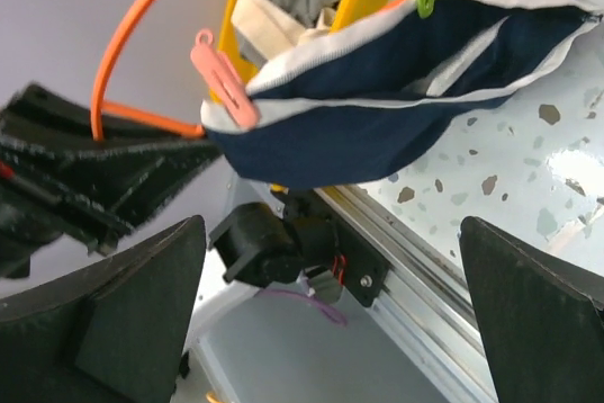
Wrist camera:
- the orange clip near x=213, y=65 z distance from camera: 26.1 centimeters
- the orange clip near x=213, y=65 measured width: 1.8 centimeters
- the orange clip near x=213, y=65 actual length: 6.2 centimeters
